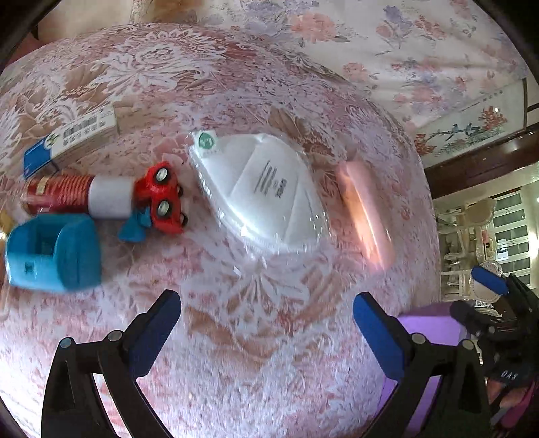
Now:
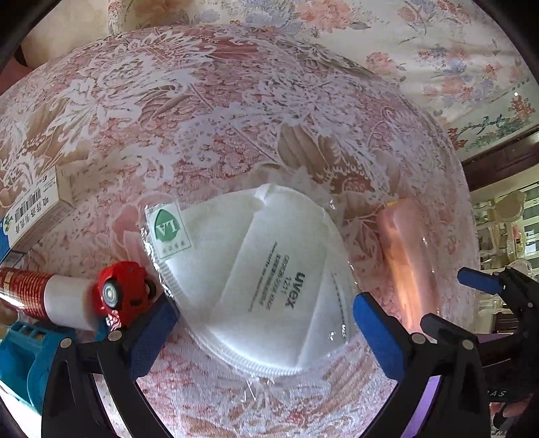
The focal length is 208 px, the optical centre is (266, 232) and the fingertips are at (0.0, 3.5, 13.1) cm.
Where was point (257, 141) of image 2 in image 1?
[255, 113]
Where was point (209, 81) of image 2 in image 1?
[223, 72]
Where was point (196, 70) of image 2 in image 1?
[213, 63]
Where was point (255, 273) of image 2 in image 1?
[257, 171]
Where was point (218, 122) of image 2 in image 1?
[230, 98]
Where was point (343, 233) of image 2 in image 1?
[311, 174]
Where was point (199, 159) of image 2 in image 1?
[218, 118]
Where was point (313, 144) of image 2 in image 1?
[291, 121]
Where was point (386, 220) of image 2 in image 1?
[342, 170]
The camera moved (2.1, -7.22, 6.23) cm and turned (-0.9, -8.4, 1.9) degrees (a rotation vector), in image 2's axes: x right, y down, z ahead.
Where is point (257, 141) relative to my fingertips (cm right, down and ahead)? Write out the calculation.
Same point in image 1: (255, 113)
Lens distortion: too large to triangulate
Estimated depth: about 15.2 cm
Right of the camera: about -0.7 cm
Down from the camera: about -7.2 cm
From the fingertips = (right, down, depth) - fingertips = (-0.7, -7.2, 15.2) - (0.0, 3.5, 13.1) = (-0.7, -10.7, 2.1) cm
Between the fingers? no
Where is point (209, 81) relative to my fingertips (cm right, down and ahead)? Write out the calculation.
Same point in image 1: (223, 72)
Lens distortion: too large to triangulate
Estimated depth: about 15.2 cm
Right of the camera: about -5.3 cm
Down from the camera: about -14.2 cm
From the fingertips = (right, down, depth) - fingertips = (-5.3, -14.2, 15.2) - (0.0, 3.5, 13.1) = (-5.3, -17.7, 2.1) cm
Between the fingers? no
